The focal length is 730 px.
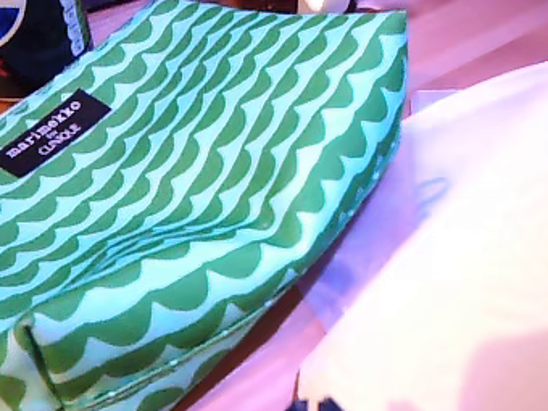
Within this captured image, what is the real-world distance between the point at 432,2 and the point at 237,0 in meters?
0.109

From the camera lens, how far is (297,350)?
250 millimetres

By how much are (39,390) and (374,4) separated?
30.3cm

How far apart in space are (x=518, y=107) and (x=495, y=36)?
0.218 ft

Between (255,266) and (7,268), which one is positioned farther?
(7,268)

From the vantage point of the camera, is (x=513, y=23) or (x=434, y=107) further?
(x=513, y=23)

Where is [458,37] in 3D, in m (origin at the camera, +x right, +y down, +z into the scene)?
(0.097, -0.088, 0.391)

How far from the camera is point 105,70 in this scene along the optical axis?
0.334 meters

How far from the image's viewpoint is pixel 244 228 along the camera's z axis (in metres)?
0.240

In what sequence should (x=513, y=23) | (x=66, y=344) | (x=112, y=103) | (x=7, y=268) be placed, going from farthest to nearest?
(x=513, y=23), (x=112, y=103), (x=7, y=268), (x=66, y=344)

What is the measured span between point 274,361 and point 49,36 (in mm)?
179

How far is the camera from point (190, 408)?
234 mm

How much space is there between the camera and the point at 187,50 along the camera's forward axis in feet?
1.101

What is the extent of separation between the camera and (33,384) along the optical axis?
186 mm

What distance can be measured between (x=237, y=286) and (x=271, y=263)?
1.4 cm

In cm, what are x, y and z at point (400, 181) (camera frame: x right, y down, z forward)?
(5.3, -1.0, 30.8)

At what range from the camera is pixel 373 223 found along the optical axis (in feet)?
0.958

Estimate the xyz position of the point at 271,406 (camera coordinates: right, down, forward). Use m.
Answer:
(-0.001, 0.066, 0.234)

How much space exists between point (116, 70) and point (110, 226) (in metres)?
0.096

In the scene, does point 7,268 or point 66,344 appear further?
point 7,268

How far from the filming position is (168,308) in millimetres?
201

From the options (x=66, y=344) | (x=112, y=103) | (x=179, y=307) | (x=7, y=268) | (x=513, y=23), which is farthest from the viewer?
(x=513, y=23)

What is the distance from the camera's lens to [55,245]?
259 mm
